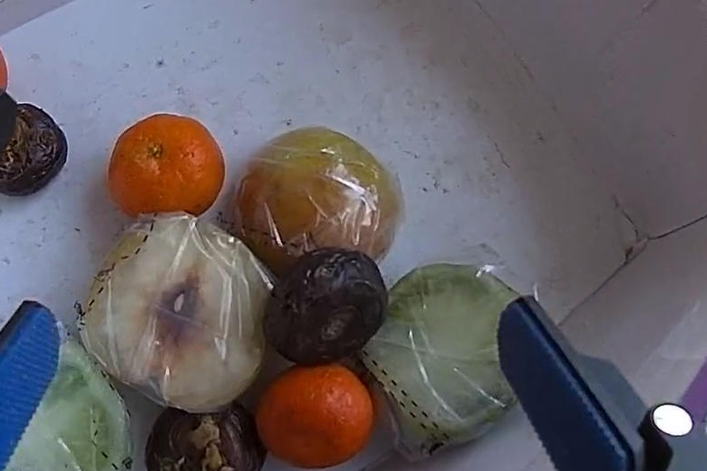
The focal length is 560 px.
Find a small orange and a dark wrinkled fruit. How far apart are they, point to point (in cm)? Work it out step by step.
Small orange: pixel (314, 416), depth ~ 15.8 cm
Dark wrinkled fruit: pixel (329, 306), depth ~ 16.3 cm
Offset across the image ~ 3.5 cm
Depth offset = 16.3 - 15.8 = 0.5 cm
Straight-line distance = sqrt(offset across the image**2 + depth offset**2) = sqrt(3.5**2 + 0.5**2) = 3.5 cm
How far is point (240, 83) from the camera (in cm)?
23.6
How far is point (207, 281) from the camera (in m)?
0.168
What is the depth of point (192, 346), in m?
0.161
